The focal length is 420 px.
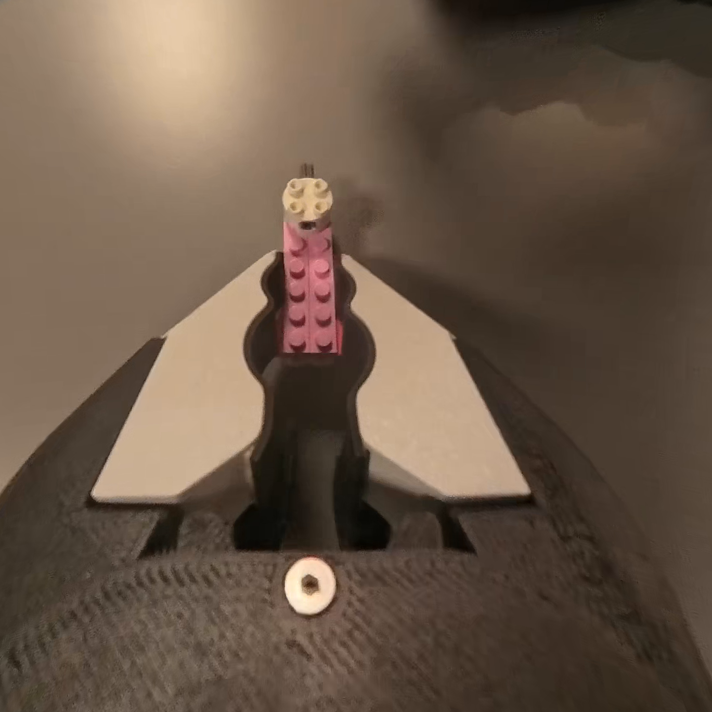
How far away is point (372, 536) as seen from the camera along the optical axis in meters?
0.142

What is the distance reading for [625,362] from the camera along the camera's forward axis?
0.170 metres

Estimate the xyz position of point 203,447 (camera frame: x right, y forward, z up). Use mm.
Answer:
(-26, 71, -15)

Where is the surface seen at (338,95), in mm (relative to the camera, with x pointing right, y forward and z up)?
(-8, 165, 111)

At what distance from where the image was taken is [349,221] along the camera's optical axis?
157mm

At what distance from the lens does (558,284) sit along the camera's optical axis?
17.0cm

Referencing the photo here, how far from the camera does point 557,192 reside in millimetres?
177

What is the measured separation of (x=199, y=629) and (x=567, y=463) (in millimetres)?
60

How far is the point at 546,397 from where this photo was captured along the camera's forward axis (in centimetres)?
16.1

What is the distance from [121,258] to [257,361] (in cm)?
8.7

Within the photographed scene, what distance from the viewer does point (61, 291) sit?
0.132 metres

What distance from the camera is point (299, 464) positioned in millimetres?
141

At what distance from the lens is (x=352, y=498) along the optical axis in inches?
5.61

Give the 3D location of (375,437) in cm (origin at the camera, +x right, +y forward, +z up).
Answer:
(0.3, 7.6, -1.3)

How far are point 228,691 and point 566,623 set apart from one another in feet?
0.123
